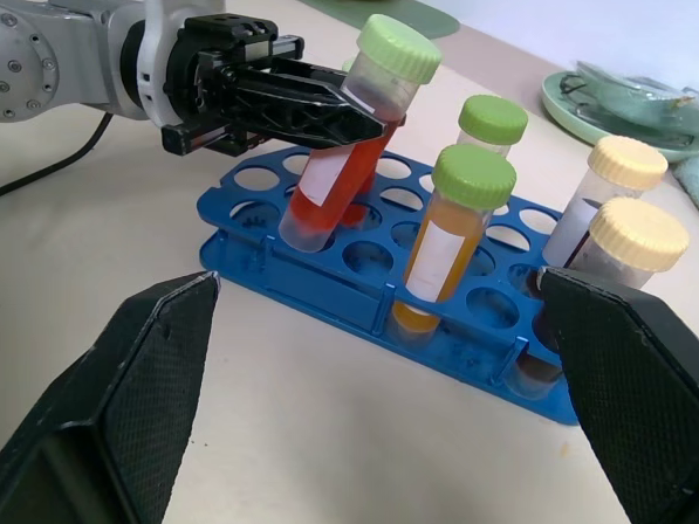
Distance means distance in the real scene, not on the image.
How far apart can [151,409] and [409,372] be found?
20.0 centimetres

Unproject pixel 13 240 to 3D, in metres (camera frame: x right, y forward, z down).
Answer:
(-0.202, 0.271, -0.013)

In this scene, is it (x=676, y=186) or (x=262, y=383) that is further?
(x=676, y=186)

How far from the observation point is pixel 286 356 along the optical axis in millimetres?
248

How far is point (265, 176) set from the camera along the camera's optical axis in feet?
0.971

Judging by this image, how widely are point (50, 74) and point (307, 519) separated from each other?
0.238 metres

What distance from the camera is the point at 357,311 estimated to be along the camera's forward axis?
0.825 feet

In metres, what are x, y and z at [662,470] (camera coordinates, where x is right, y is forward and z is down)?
(0.043, 0.065, 0.029)

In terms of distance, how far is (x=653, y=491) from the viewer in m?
0.067

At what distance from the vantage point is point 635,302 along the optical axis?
7.5 centimetres

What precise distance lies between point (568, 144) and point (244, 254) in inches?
15.28

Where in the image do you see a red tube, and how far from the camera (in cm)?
[347,171], 21.5 cm

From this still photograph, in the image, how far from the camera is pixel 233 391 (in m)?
0.228

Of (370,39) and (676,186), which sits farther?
(676,186)

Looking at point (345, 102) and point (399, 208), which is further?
point (399, 208)

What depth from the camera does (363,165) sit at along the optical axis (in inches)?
8.57

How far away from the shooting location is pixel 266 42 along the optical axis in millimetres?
222

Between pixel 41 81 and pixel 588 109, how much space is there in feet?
1.725
